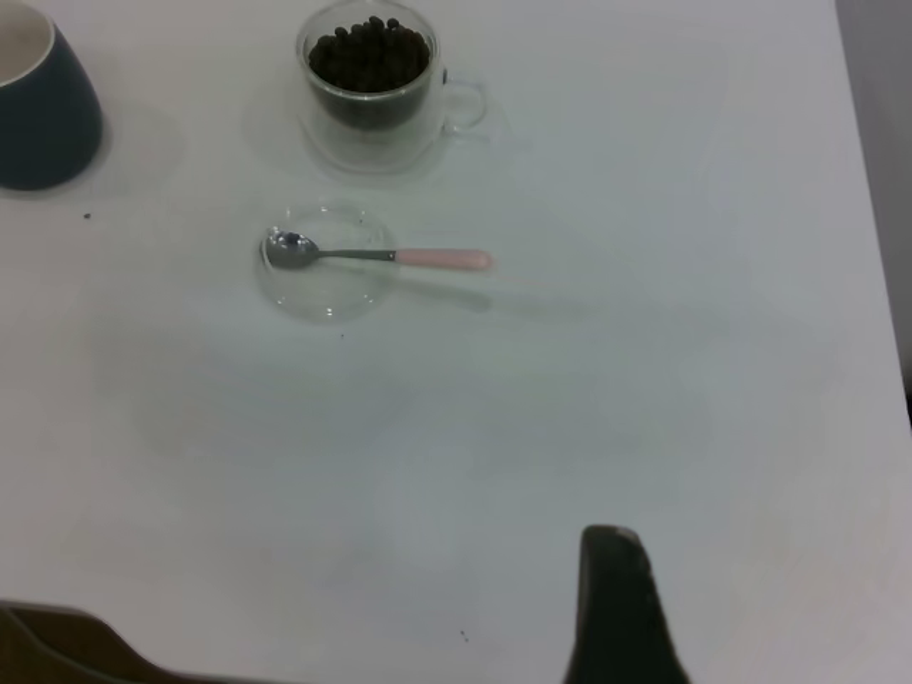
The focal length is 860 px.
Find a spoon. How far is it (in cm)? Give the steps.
Position in the image: (289, 250)
Opposite edges: (265, 249), (483, 251)
Size in pixels = sqrt((483 - 265)^2 + (251 - 249)^2) = 218 px
Physical size: about 13.7 cm
Distance from the camera = focal length * physical size / size in pixels = 860 * 13.7 / 218 = 54.0 cm
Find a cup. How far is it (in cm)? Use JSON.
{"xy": [365, 131], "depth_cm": 56.2}
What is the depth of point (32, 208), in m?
0.549
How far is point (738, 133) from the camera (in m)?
0.608
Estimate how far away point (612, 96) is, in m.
0.619
